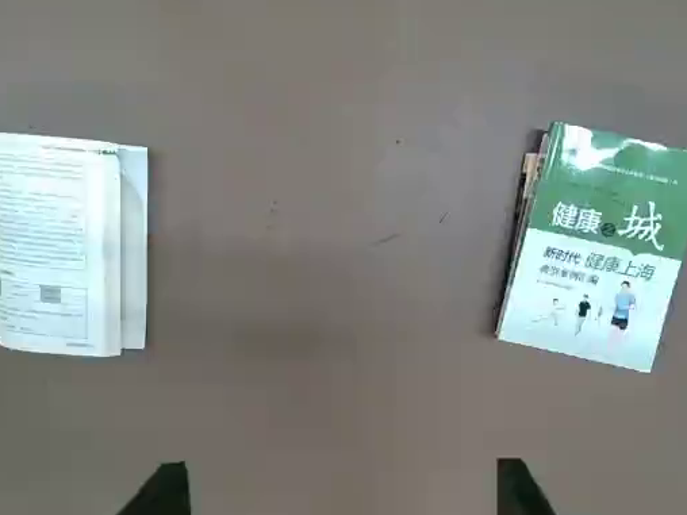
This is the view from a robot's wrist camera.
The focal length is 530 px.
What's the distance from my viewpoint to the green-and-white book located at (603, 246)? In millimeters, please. 538mm
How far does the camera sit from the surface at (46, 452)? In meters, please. 0.669m
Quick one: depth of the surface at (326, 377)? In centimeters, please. 62.5cm
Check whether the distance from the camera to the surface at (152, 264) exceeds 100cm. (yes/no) no
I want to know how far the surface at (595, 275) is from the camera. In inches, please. 21.3in
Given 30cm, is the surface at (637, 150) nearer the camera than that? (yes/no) no
